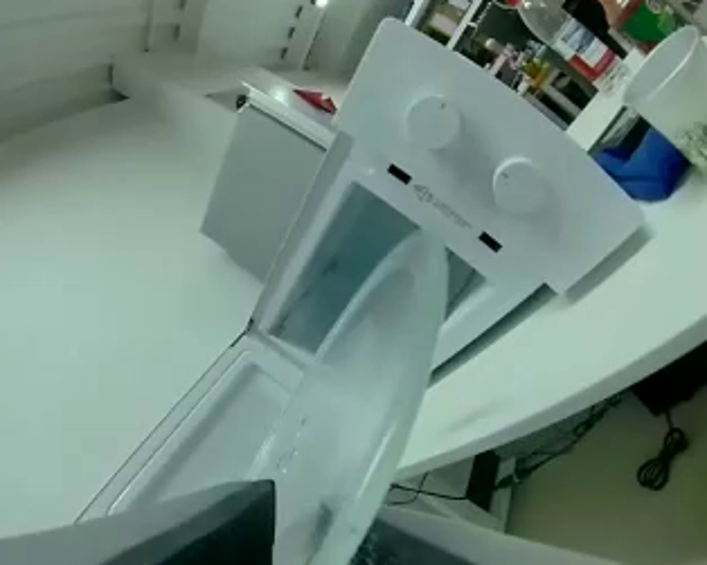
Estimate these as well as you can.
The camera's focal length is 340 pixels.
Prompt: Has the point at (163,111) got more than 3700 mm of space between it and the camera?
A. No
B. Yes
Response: A

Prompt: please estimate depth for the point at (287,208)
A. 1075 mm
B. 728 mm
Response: A

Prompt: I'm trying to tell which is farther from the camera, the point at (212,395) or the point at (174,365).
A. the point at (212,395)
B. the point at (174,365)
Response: B

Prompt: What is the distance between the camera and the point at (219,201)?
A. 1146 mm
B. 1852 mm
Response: A

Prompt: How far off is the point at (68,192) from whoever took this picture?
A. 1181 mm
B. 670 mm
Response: A

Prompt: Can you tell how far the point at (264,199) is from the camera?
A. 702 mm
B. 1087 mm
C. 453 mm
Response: B

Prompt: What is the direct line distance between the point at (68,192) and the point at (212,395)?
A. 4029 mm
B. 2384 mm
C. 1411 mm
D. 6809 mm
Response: C

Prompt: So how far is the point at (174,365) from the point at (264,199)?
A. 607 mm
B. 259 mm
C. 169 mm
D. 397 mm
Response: A

